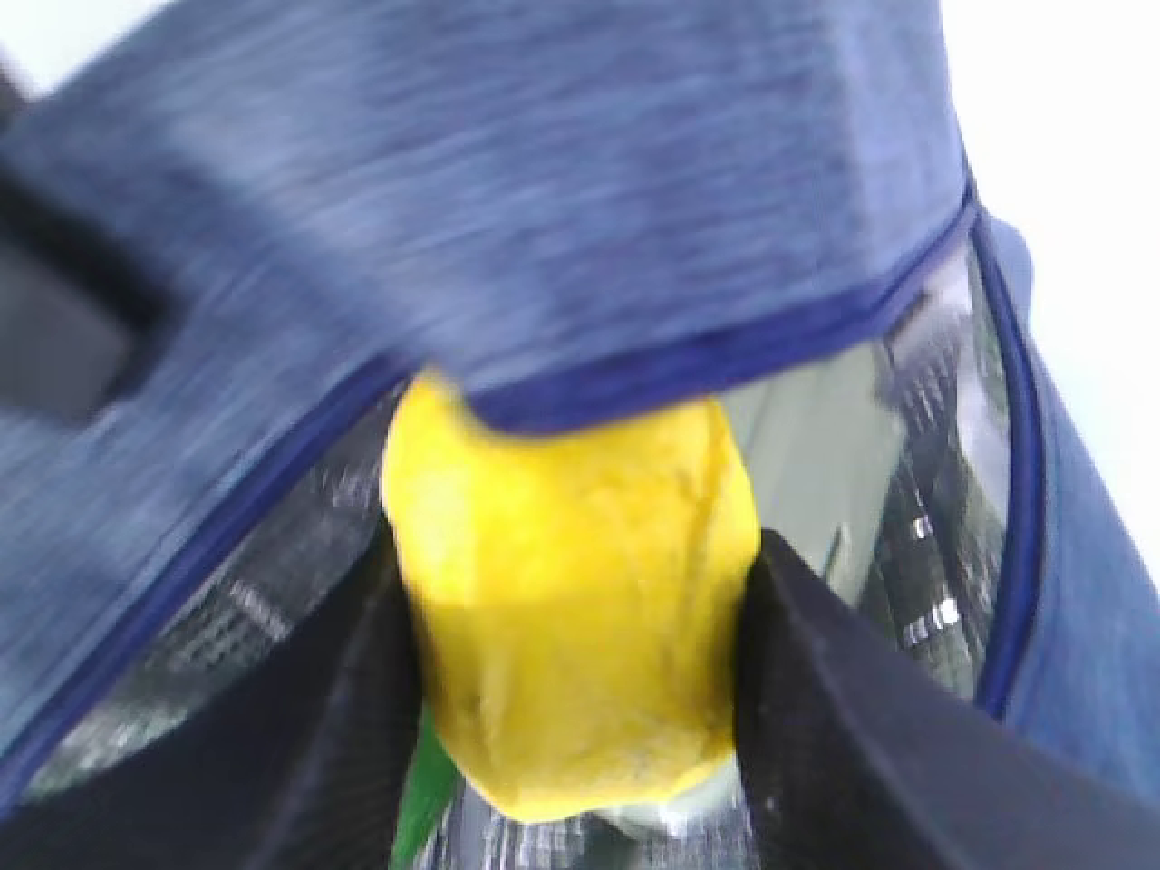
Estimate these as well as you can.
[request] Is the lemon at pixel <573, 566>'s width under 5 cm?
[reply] Yep
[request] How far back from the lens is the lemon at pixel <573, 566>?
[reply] The lemon at pixel <573, 566> appears at a camera distance of 9.6 cm.
